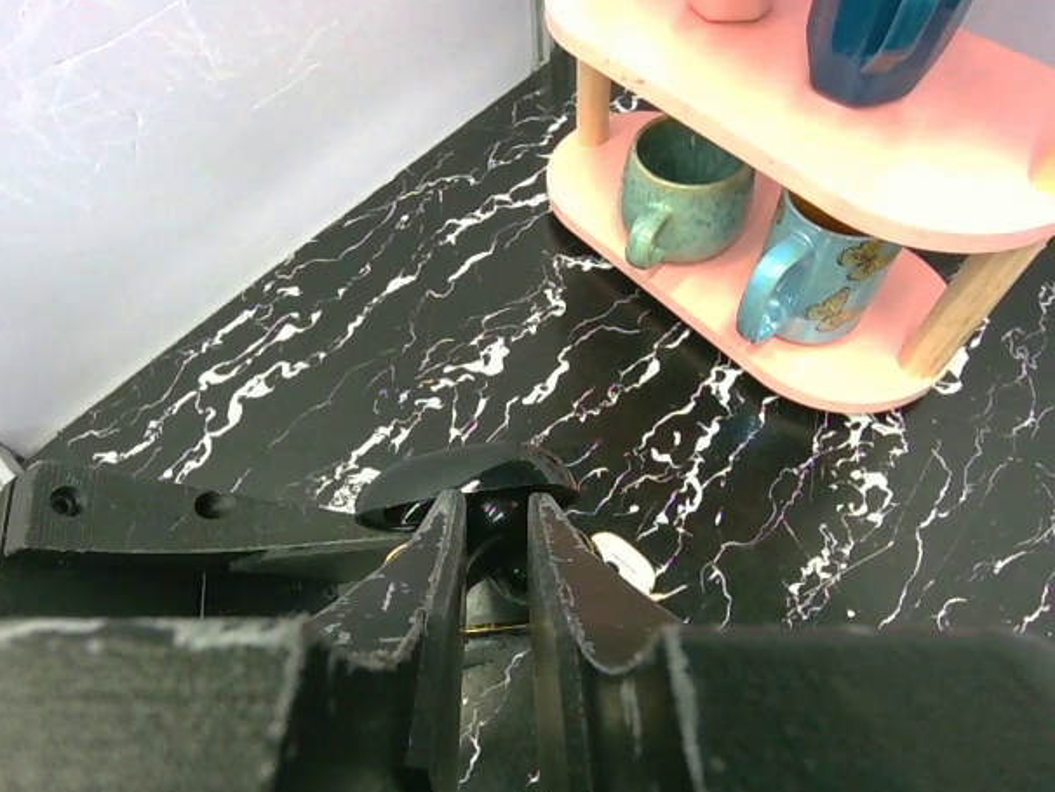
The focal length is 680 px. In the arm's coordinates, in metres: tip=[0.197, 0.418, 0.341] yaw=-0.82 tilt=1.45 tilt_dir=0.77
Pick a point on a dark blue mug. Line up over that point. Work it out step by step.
Dark blue mug: at (874, 47)
Going straight down, the gripper lands at: (496, 510)
Error right in the image ≈ 0.191 m
Error up in the image ≈ 0.295 m
Image right, in the arm's axes = (cos(yaw), sin(yaw)) = (cos(-0.82), sin(-0.82)) = (0.682, -0.731)
Image up, in the arm's axes = (-sin(yaw), cos(yaw)) = (0.731, 0.682)
Move = error right × image right + error up × image up = 0.191 × (0.682, -0.731) + 0.295 × (0.731, 0.682) = (0.346, 0.062) m
Goal = tip + move = (0.197, 0.418) + (0.346, 0.062) = (0.543, 0.480) m
Distance to move = √(0.346² + 0.062²) = 0.352 m
Lined up before the move (within 0.02 m)? 0.352 ≥ 0.02, so no
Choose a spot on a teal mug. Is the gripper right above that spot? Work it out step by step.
Teal mug: at (685, 188)
Going straight down, the gripper lands at: (496, 510)
Error right in the image ≈ 0.110 m
Error up in the image ≈ 0.345 m
Image right, in the arm's axes = (cos(yaw), sin(yaw)) = (cos(-0.82), sin(-0.82)) = (0.682, -0.731)
Image up, in the arm's axes = (-sin(yaw), cos(yaw)) = (0.731, 0.682)
Move = error right × image right + error up × image up = 0.110 × (0.682, -0.731) + 0.345 × (0.731, 0.682) = (0.327, 0.155) m
Goal = tip + move = (0.197, 0.418) + (0.327, 0.155) = (0.524, 0.573) m
Distance to move = √(0.327² + 0.155²) = 0.362 m
Lined up (within 0.02 m)? 0.362 ≥ 0.02, so no
